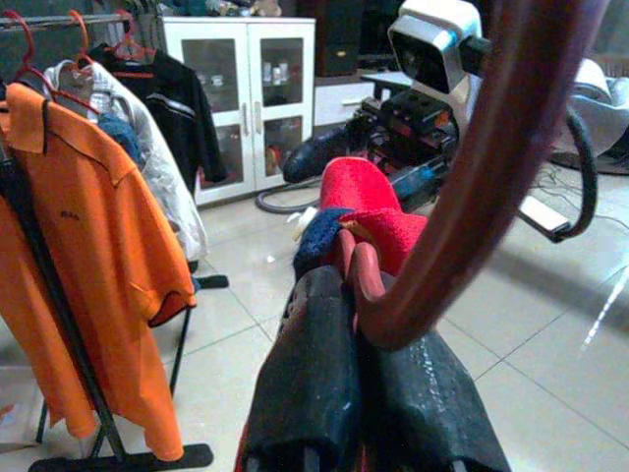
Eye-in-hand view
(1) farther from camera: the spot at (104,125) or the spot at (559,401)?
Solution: spot at (559,401)
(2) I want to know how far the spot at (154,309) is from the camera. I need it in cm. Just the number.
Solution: 58.1
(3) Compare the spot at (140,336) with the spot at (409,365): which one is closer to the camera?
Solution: spot at (409,365)
